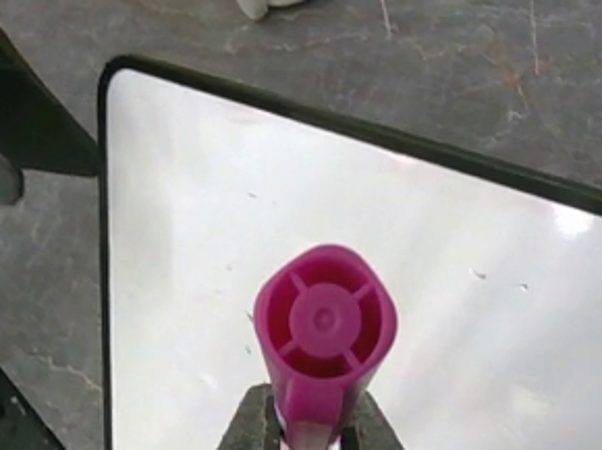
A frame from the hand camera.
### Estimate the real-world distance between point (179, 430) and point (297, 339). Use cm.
My estimate is 28.5cm.

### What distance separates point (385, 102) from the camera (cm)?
43.6cm, roughly.

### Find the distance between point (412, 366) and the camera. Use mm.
That's 245mm.

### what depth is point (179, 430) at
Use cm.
Roughly 34.6cm from the viewpoint.

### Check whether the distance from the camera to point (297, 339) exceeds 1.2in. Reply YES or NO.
YES

